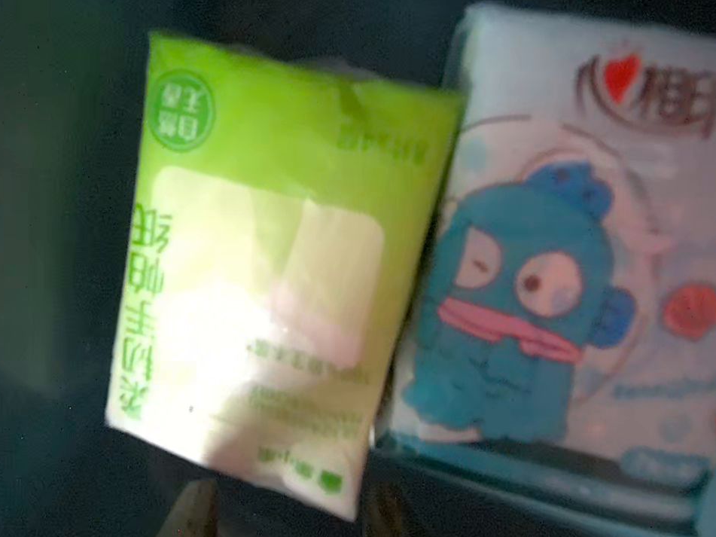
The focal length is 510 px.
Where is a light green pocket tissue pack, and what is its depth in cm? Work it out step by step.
Position in the image: (267, 266)
Opposite edges: (222, 473), (307, 67)
Size in the image = √((307 - 222)² + (473 - 67)²) = 415 px
Real size ≈ 6.9 cm
Depth = focal length · real size / size in the image = 510 · 6.9 / 415 = 8.5 cm
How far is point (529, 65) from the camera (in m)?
0.073
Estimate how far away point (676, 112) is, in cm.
7.0
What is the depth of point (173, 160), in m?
0.084
